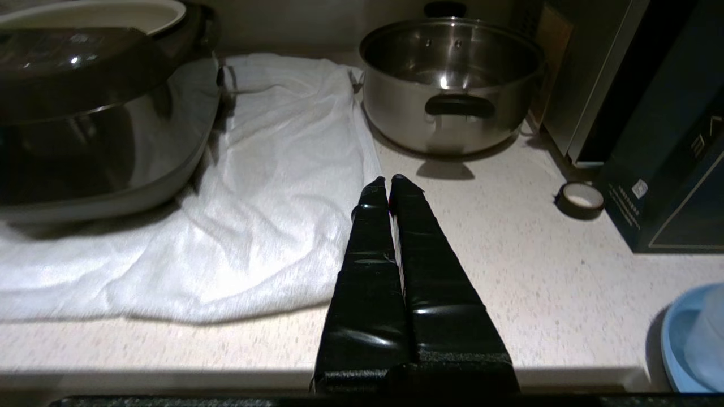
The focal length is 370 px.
the point at 494,125 observed depth: 45.8 centimetres
the point at 619,56 to the point at 686,208 straight line: 16.6 centimetres
camera-to-point at 446,189 distance: 46.5 centimetres
which farther the point at 560,131 or the point at 619,56: The point at 560,131
